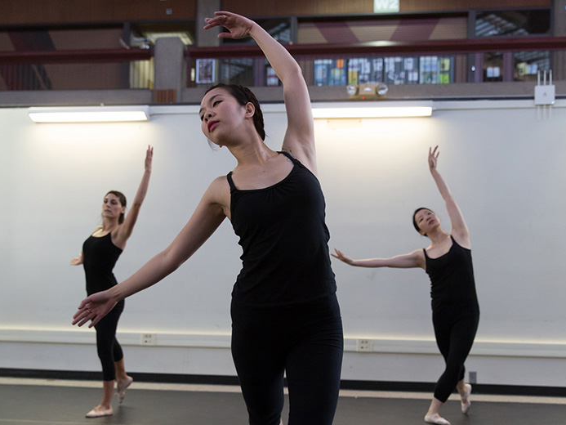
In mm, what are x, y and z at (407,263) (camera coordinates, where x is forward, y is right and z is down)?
(3912, 852, 350)

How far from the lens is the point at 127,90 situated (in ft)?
22.1

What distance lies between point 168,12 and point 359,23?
2.59m

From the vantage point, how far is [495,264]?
183 inches

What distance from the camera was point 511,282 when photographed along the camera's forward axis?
4.60 meters

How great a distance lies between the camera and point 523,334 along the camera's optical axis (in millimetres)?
4557

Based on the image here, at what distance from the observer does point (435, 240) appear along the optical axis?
12.5 ft

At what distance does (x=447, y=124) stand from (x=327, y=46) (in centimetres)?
134

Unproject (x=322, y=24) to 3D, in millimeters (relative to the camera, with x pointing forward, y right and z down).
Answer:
(7569, 520, -2498)

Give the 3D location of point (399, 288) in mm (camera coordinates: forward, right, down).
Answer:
(4700, 963, 623)

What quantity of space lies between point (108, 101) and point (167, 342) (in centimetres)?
330

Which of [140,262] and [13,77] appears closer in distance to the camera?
[140,262]

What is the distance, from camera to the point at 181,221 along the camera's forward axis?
499 centimetres

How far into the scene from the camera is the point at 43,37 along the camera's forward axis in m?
7.97

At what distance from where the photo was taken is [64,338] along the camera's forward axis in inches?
195

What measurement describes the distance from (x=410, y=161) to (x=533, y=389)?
6.79 ft

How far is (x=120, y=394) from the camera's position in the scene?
13.1 feet

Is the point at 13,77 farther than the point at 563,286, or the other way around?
the point at 13,77

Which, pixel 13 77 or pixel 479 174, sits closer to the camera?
pixel 479 174

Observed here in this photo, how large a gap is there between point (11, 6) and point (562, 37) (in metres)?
7.04

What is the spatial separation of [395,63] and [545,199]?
211 cm
